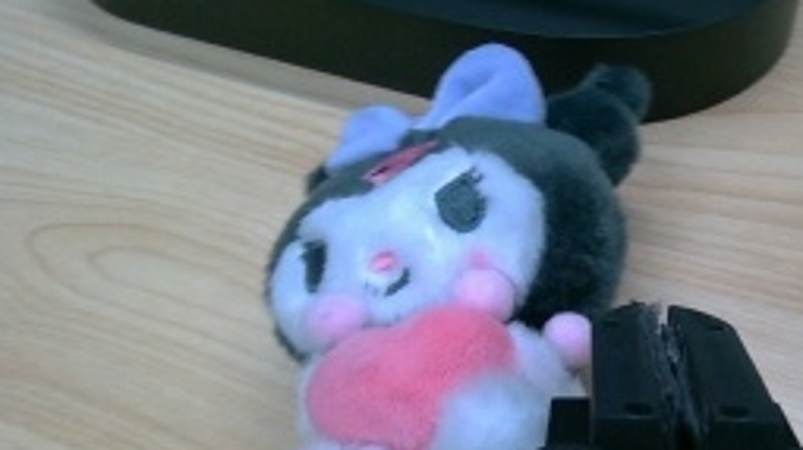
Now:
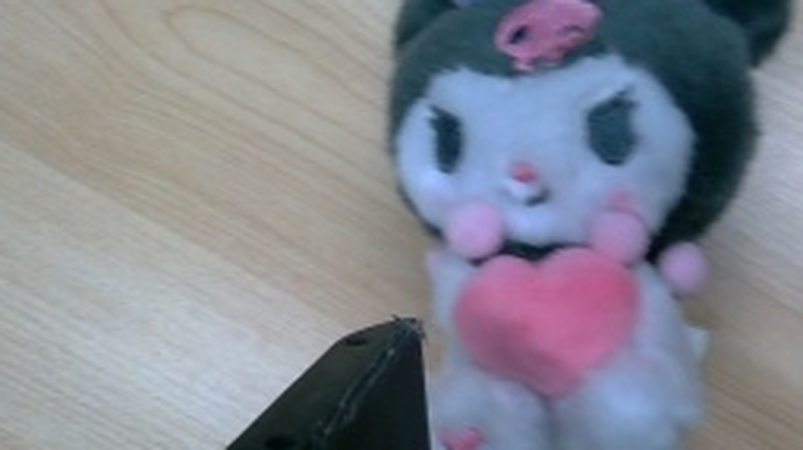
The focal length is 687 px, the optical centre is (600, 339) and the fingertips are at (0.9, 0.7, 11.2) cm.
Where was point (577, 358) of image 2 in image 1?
[434, 388]
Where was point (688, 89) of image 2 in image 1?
[529, 163]
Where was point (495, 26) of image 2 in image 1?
[358, 170]
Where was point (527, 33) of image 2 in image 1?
[387, 168]
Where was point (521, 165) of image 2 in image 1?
[378, 256]
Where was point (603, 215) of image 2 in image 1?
[463, 275]
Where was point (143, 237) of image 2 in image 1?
out of view
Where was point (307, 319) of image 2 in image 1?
out of view
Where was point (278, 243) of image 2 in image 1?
[152, 431]
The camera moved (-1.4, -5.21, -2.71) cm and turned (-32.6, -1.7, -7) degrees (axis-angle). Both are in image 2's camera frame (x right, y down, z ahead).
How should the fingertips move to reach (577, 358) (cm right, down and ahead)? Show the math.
Same point in image 1: (434, 388)
Lens distortion: small
Corrected for the turn = (434, 388) rotated by (32.6, 1.7, 7) degrees = (455, -56)
Shift in y = -56 - 358 = -414 px
Pixels from centre = -56 - 339 = -395 px
Depth = (focal length * move down - pixels from centre * move ahead) / shift = (687 * (-5.21) - (-395) * (-2.71)) / (-414) = (-3579.27 - 1070.45) / (-414) = -4649.72 / (-414) = 11.2 cm
Right of the camera = (x - centre x) * depth / focal length = (577 - 600) * 11.2 / 687 = -0.4 cm
Down from the camera = (y - centre y) * depth / focal length = (358 - 339) * 11.2 / 687 = 0.3 cm
From the fingertips = (right, down, depth) - fingertips = (-0.4, 0.3, 11.2) - (0.9, 0.7, 11.2) = (-1.3, -0.4, 0.0) cm
Would the fingertips close on that exact spot? yes
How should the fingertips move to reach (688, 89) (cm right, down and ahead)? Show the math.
Same point in image 1: (529, 163)
Lens distortion: small
Corrected for the turn = (529, 163) rotated by (32.6, 1.7, 7) degrees = (587, -405)
Shift in y = -405 - 89 = -494 px
Pixels from centre = -405 - 339 = -744 px
Depth = (focal length * move down - pixels from centre * move ahead) / shift = (687 * (-5.21) - (-744) * (-2.71)) / (-494) = (-3579.27 - 2016.24) / (-494) = -5595.51 / (-494) = 11.3 cm
Right of the camera = (x - centre x) * depth / focal length = (688 - 600) * 11.3 / 687 = 1.4 cm
Down from the camera = (y - centre y) * depth / focal length = (89 - 339) * 11.3 / 687 = -4.1 cm
From the fingertips = (right, down, depth) - fingertips = (1.4, -4.1, 11.3) - (0.9, 0.7, 11.2) = (0.5, -4.8, 0.1) cm
Would the fingertips close on that exact spot? no
